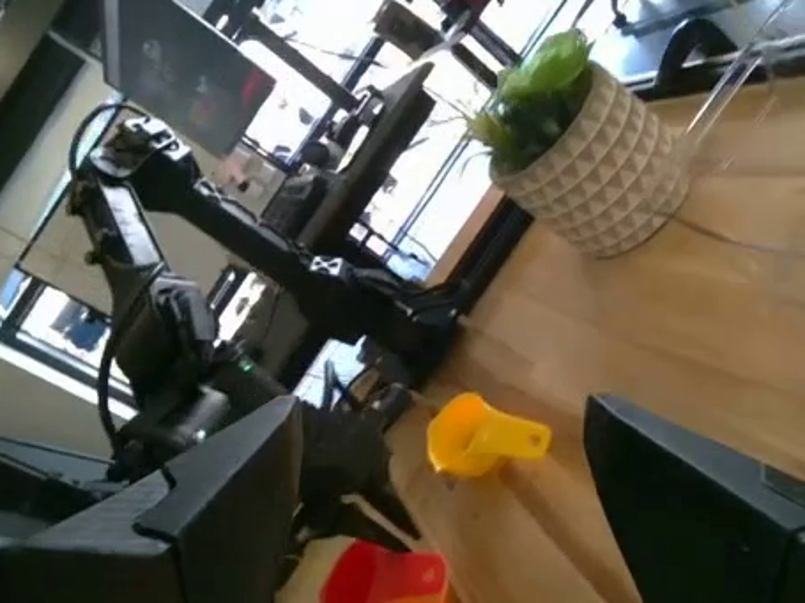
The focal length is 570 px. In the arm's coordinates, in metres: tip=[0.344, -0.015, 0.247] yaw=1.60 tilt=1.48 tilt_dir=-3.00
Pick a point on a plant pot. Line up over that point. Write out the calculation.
Plant pot: pixel (593, 135)
Spot straight below the gripper: right of the image
Offset right in the image ≈ 0.074 m (measured in the arm's xy plane; from this camera angle, the point appears left of the landing spot)
Offset up in the image ≈ 0.376 m
Image right, in the arm's axes = (cos(yaw), sin(yaw)) = (cos(1.60), sin(1.60)) = (-0.029, 1.000)
Image up, in the arm's axes = (-sin(yaw), cos(yaw)) = (-1.000, -0.029)
Move = offset right · image right + offset up · image up = 0.074 · (-0.029, 1.000) + 0.376 · (-1.000, -0.029) = (-0.378, 0.063) m
Goal = tip + move = (0.344, -0.015) + (-0.378, 0.063) = (-0.034, 0.048) m
Distance to move = √((-0.378)² + 0.063²) = 0.383 m
Lined up before the move (within 0.02 m)? 0.383 ≥ 0.02, so no
